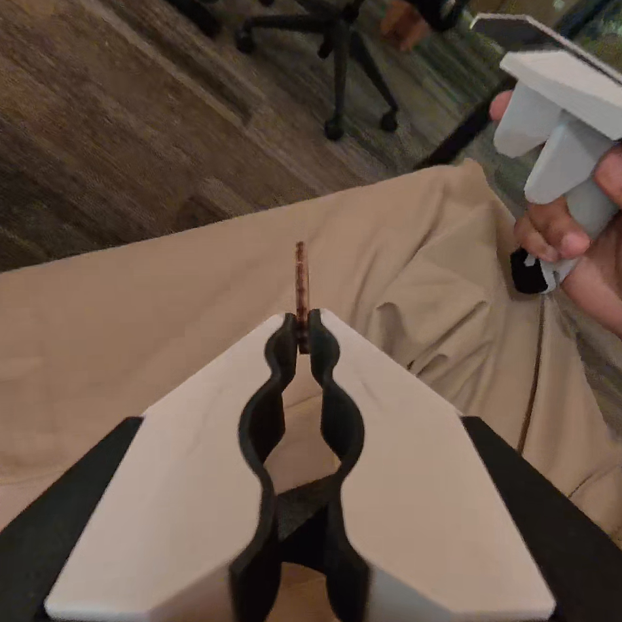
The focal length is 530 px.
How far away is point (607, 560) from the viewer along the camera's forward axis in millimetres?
67

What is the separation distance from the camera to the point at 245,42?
70.58 inches

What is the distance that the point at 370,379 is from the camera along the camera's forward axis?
105 mm

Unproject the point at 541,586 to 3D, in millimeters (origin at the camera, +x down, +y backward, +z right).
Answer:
(36, -64, 29)

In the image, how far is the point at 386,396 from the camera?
10.0 centimetres

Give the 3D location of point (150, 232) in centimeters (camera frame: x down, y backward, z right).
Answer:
(-15.7, -117.4, -34.8)

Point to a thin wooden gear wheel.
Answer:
(300, 279)

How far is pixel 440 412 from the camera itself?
0.312 feet

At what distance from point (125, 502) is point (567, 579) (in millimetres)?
62

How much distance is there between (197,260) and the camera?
274mm

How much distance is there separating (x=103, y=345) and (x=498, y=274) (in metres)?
0.240

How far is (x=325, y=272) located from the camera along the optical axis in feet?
0.959

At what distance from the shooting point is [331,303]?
0.927ft
